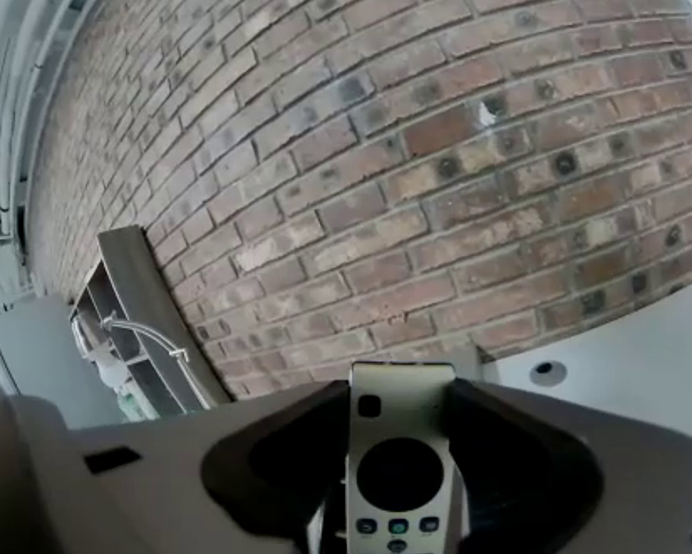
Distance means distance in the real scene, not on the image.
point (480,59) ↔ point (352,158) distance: 0.252 metres.
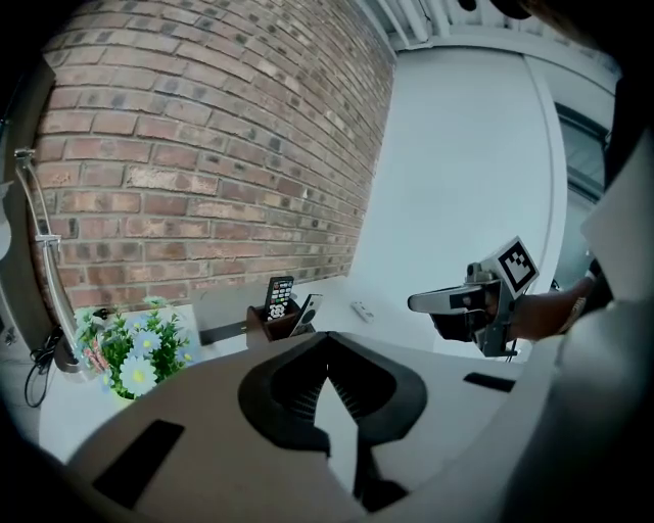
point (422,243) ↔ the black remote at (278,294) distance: 0.825 metres.
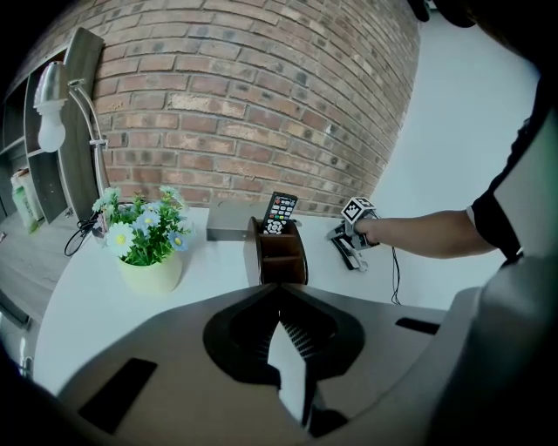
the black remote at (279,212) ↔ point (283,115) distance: 0.355 metres.
